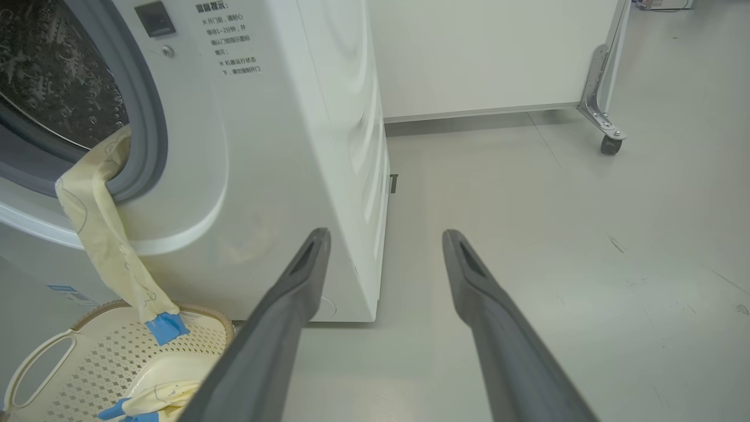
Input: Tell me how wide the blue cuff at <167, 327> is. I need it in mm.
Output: I'd say 37 millimeters.
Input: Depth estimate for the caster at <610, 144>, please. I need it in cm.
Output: Close to 65.5 centimeters.
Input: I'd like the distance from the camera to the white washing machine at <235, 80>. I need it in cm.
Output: It's roughly 18.8 centimeters from the lens.
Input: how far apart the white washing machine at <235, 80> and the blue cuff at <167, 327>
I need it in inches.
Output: Roughly 12.7 inches in a straight line.
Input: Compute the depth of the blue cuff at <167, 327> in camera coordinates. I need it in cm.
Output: About 34.8 centimeters from the camera.
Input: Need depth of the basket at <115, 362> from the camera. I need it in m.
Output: Close to 0.397 meters.
